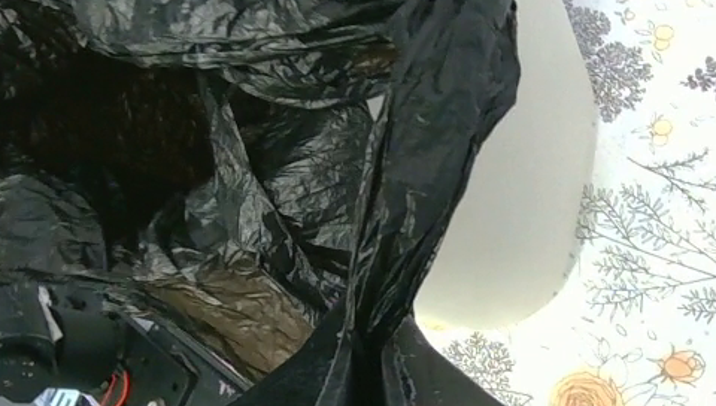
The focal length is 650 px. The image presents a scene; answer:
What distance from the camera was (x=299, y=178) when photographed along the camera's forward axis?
0.598 ft

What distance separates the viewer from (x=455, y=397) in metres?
0.086

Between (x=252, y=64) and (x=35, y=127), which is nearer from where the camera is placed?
(x=252, y=64)

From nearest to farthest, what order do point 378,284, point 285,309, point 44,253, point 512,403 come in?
point 378,284, point 285,309, point 44,253, point 512,403

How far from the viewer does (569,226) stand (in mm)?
356

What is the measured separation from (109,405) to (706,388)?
43.4cm

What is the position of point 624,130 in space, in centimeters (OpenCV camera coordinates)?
(15.6, -4.2, 37.6)

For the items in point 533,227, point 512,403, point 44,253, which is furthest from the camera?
point 512,403

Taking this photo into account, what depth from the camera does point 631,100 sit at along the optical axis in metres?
0.379

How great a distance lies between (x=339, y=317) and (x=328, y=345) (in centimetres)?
1.7

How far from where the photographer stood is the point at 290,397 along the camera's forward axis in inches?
3.39

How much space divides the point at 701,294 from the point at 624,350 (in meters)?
0.049

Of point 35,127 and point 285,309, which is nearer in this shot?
point 285,309

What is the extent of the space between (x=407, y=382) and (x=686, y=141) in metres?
0.323

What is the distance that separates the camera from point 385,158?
0.390 feet

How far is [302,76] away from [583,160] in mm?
255

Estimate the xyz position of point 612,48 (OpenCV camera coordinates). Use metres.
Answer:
(0.156, -0.094, 0.395)

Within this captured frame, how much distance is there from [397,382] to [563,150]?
10.27 inches

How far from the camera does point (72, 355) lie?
0.479 meters

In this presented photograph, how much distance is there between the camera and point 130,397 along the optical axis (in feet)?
1.686

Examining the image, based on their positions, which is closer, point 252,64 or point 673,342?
point 252,64

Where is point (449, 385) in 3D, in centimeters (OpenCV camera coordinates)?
(1.3, 2.6, 9.0)

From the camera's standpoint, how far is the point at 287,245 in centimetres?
18.3
